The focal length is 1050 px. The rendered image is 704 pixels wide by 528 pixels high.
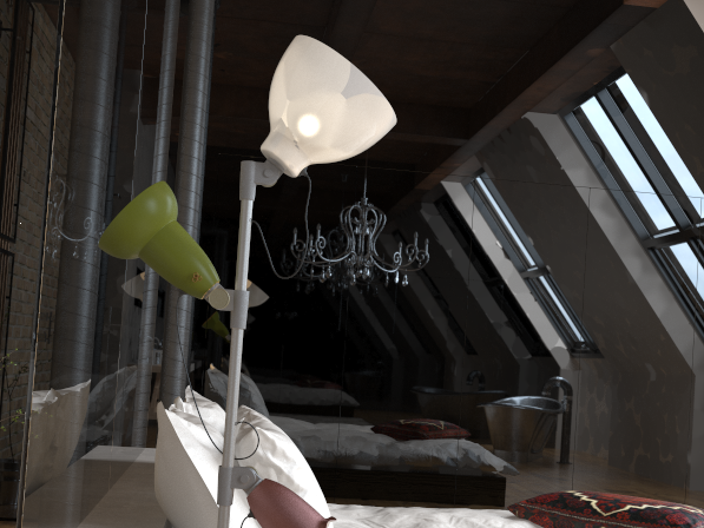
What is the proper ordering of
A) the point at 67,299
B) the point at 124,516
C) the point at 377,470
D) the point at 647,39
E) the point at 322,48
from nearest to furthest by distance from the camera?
1. the point at 322,48
2. the point at 67,299
3. the point at 124,516
4. the point at 377,470
5. the point at 647,39

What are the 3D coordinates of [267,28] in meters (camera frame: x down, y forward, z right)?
(-1.27, 5.75, -0.46)

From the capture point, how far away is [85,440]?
2.61m

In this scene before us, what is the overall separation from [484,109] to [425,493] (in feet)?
7.05

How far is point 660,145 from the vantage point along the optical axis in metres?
5.96

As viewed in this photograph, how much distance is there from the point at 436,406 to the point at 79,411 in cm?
343

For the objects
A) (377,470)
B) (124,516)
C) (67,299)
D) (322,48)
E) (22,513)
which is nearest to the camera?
(22,513)

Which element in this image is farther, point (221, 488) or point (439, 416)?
point (439, 416)

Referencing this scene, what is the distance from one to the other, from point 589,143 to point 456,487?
2063 mm

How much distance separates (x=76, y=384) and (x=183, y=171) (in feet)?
10.2

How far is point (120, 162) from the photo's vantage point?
2954 mm

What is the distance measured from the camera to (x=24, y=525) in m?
1.86

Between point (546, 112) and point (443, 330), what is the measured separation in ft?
4.46

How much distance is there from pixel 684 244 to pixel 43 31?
371cm

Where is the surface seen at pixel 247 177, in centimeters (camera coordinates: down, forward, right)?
(-17, 205, -20)

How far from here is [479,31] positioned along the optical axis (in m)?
5.89

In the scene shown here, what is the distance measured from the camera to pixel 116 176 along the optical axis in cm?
287

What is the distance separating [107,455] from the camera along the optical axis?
3.13 meters

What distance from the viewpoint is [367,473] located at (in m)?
5.62

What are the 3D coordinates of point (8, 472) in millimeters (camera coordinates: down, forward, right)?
(1080, 5406, -1779)

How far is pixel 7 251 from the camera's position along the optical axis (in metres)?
5.50

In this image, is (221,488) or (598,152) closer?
(221,488)

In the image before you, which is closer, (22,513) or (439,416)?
(22,513)
